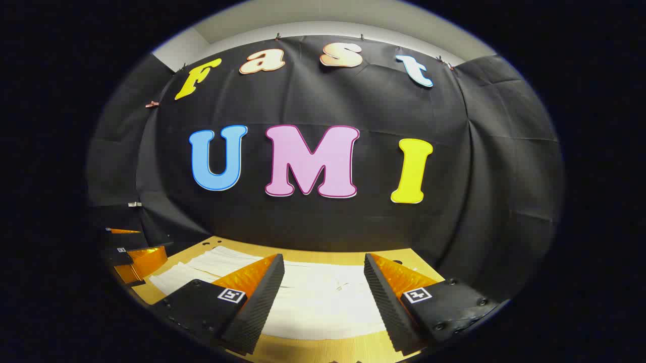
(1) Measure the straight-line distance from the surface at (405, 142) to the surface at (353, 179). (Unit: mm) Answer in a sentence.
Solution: Going straight from the surface at (405, 142) to the surface at (353, 179) covers 305 millimeters.
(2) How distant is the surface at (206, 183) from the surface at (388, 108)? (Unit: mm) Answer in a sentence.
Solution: The segment joining the surface at (388, 108) and the surface at (206, 183) has a length of 927 millimeters.
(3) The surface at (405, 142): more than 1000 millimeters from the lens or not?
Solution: no
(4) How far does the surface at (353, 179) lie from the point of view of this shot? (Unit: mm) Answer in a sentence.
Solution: The range from the camera to the surface at (353, 179) is 652 millimeters.
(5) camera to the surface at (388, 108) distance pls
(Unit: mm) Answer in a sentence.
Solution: Looking through the camera, the surface at (388, 108) is about 617 millimeters away.
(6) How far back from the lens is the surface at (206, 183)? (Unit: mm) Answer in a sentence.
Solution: The estimated depth of the surface at (206, 183) from the camera is 609 millimeters.
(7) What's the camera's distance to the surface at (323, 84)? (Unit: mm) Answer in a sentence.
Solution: Along the camera's viewing axis, the surface at (323, 84) is 596 millimeters out.
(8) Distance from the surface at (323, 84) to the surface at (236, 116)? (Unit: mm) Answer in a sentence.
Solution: The Euclidean distance from the surface at (236, 116) to the surface at (323, 84) measures 424 millimeters.
